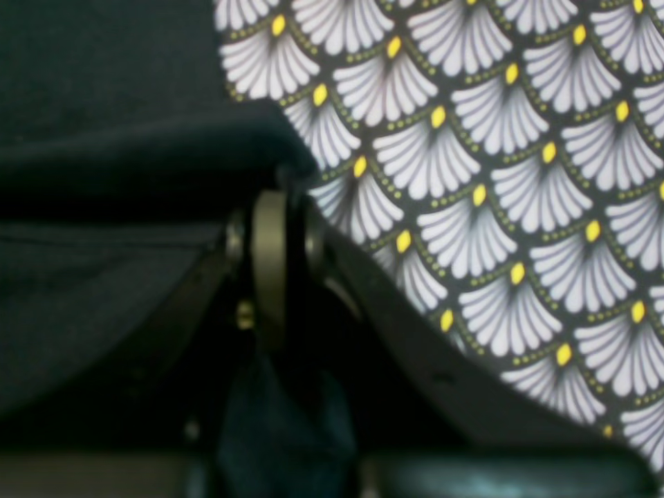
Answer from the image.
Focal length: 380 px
What is the true 3D distance from pixel (x=472, y=57) to the dark T-shirt at (x=18, y=207)? In mm, please. Reply in plain English. Roughly 157 millimeters.
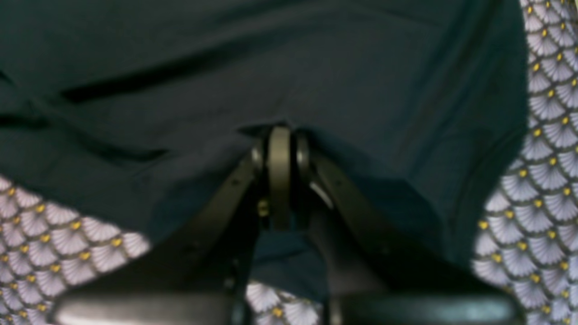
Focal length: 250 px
What is the true 3D distance from the shirt at (x=316, y=67) to pixel (x=543, y=307)? In mm, please. Reply in plain English. Roughly 288 millimeters.
